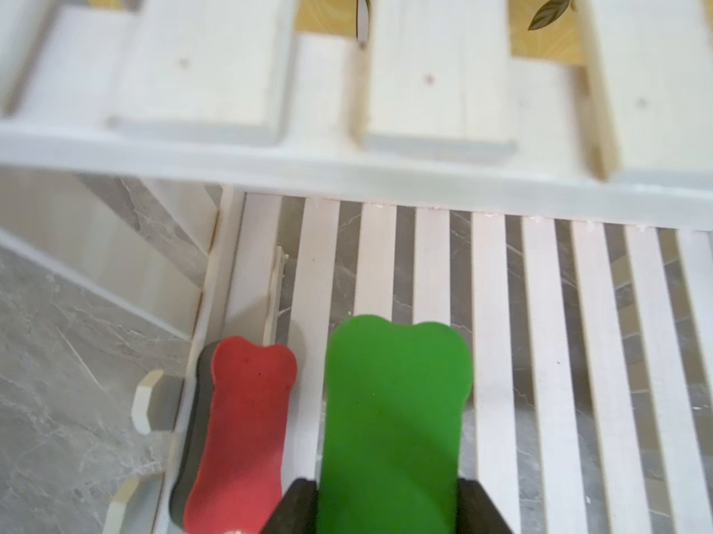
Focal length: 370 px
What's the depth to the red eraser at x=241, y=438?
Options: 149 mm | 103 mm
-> 149 mm
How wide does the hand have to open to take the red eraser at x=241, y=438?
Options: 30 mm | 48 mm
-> 30 mm
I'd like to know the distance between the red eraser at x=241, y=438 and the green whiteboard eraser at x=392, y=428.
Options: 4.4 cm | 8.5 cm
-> 8.5 cm
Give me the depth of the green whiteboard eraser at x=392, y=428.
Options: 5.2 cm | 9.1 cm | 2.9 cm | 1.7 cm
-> 9.1 cm
